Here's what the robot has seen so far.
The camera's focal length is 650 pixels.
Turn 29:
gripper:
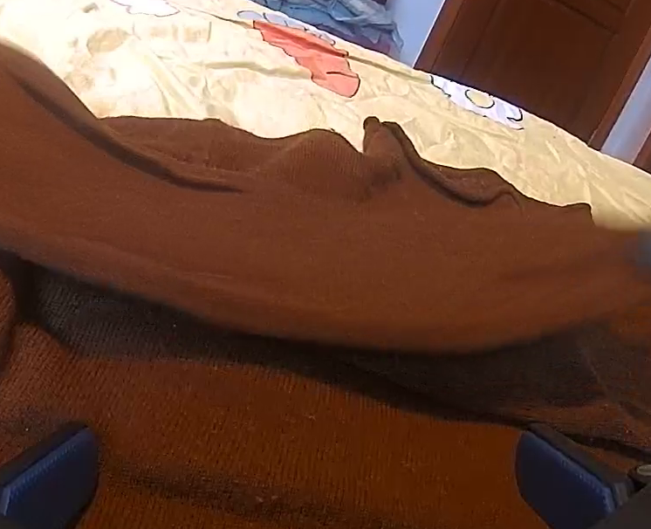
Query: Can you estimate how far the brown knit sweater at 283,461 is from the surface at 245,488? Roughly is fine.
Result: Best guess: 14 mm.
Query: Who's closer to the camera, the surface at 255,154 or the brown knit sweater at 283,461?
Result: the brown knit sweater at 283,461
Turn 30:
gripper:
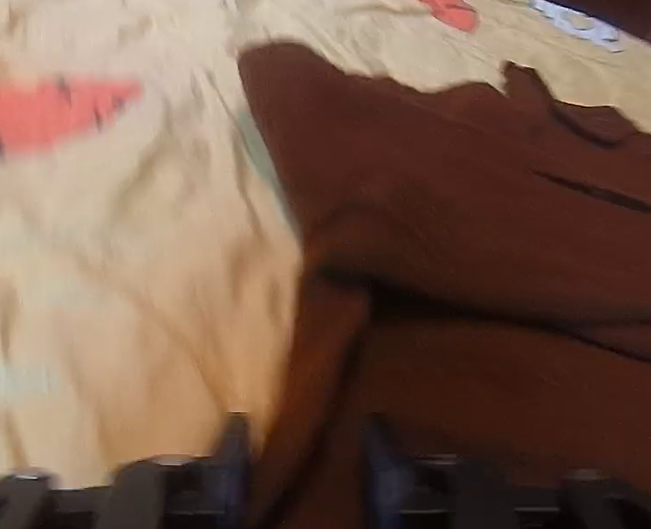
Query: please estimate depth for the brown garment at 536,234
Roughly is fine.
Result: Roughly 247 mm from the viewpoint.
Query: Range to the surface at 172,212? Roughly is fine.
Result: Close to 210 mm.
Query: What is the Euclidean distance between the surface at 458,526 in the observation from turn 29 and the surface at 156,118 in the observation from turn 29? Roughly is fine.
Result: I get 212 mm.
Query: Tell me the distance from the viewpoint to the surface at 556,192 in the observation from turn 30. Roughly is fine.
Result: Approximately 283 mm.
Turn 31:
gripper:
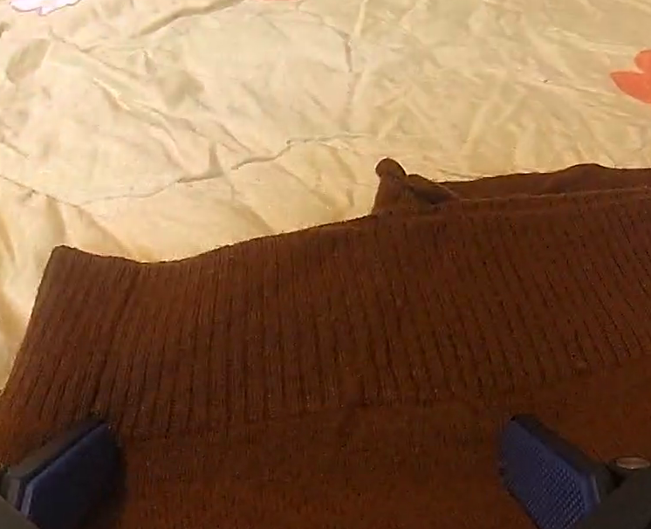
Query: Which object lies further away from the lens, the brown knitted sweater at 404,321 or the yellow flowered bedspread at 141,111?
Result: Probably the yellow flowered bedspread.
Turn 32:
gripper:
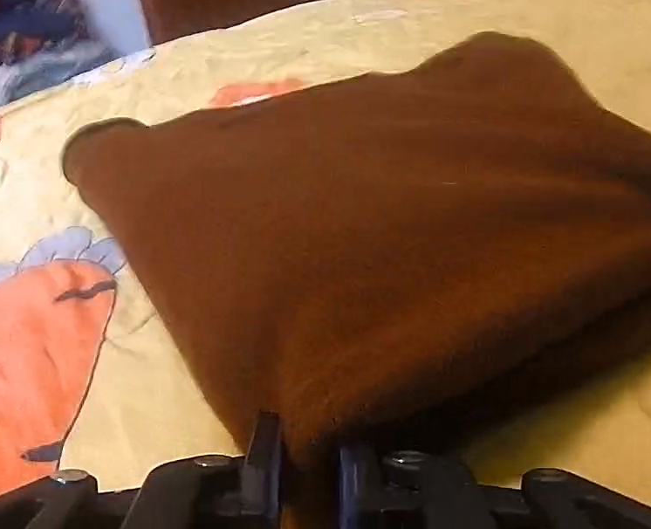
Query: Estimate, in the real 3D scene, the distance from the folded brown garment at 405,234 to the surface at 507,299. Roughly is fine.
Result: That's roughly 41 mm.
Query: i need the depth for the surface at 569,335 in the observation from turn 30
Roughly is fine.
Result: I'd say 221 mm.
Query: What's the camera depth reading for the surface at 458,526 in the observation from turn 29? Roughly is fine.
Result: Its depth is about 160 mm.
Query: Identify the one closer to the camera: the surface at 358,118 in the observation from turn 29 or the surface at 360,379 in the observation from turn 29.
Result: It looks like the surface at 360,379 in the observation from turn 29 is nearer.
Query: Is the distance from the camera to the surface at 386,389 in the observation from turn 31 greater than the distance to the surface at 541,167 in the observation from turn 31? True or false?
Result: False
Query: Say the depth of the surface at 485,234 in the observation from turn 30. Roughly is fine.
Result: It's roughly 233 mm from the lens.
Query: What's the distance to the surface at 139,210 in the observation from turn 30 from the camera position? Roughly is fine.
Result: Depth: 206 mm.
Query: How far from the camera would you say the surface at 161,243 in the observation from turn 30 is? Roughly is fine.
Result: I'd estimate 199 mm.
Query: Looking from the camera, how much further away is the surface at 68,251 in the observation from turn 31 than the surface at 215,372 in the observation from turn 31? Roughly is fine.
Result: Roughly 39 mm farther from the camera.
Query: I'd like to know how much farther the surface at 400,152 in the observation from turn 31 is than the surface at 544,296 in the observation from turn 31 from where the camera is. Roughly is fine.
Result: by 88 mm
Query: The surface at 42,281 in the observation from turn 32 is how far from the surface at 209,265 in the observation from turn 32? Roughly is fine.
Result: It's about 128 mm.
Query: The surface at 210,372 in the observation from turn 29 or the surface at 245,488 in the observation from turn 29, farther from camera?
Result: The surface at 210,372 in the observation from turn 29 is the farther one.
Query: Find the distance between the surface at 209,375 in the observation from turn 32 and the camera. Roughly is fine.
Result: Maybe 169 mm.
